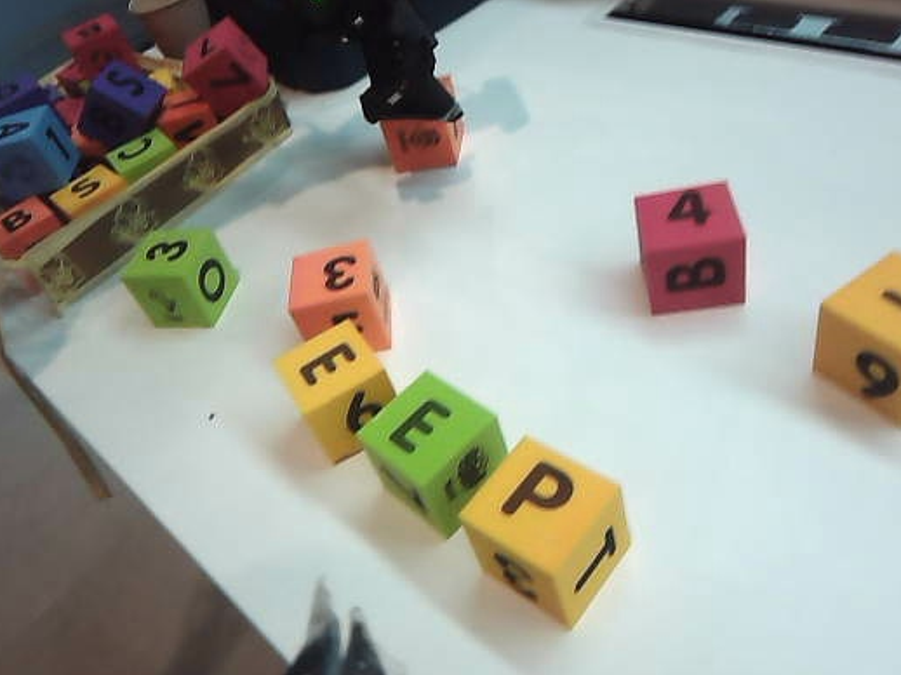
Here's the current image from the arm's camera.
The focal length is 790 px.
the green cube at 433,444 left or right of hand = Right.
lateral move to align with the yellow cube at 889,329 = Right: 0.212 m.
TCP approach distance the green cube at 433,444 = 0.226 m.
